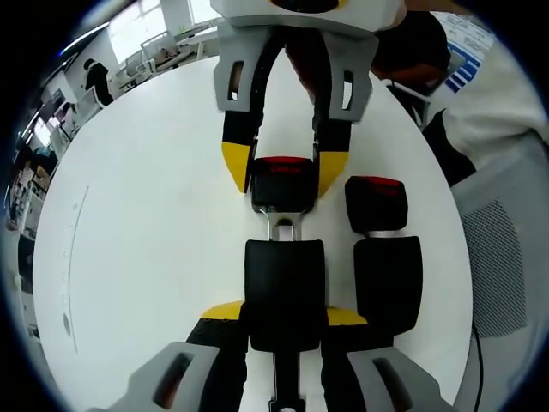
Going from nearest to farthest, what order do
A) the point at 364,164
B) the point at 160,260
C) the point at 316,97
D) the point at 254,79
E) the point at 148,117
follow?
the point at 254,79 → the point at 316,97 → the point at 160,260 → the point at 364,164 → the point at 148,117

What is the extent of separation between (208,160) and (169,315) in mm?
147

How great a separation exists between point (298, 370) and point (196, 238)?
0.404ft

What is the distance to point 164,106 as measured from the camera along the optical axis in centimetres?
21.4

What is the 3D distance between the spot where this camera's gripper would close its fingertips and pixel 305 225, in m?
0.062

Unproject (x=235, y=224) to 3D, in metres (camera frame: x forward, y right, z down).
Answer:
(0.142, -0.036, 0.004)

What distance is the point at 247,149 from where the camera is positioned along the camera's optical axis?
0.384ft

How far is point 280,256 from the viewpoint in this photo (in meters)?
0.100

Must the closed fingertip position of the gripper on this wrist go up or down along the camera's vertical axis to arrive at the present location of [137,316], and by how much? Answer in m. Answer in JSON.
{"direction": "down", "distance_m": 0.028}

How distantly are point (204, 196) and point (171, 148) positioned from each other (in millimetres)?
91

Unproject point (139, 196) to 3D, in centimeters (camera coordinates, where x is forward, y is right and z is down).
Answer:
(15.1, -15.1, -2.4)

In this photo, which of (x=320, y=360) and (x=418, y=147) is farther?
(x=418, y=147)

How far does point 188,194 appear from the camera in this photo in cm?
15.2

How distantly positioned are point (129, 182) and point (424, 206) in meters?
0.338

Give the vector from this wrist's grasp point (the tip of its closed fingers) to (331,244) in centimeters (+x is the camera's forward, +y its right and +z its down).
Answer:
(2.1, 3.6, -3.9)

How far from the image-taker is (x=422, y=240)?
0.137 metres

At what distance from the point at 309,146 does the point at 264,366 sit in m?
0.201

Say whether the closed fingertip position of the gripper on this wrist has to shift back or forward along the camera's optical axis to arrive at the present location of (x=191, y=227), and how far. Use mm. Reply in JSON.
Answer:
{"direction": "forward", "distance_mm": 25}

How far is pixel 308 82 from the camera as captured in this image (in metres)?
0.108

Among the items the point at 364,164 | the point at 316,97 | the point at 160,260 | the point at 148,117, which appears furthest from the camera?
the point at 148,117

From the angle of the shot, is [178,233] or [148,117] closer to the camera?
[178,233]

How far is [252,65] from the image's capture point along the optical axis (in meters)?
0.080

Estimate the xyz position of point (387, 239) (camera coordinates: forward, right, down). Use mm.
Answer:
(107, 72, 14)

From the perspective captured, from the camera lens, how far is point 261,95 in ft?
0.326

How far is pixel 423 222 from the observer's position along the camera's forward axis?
5.68 inches

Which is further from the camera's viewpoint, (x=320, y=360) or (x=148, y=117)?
(x=148, y=117)

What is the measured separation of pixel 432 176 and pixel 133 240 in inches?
13.73
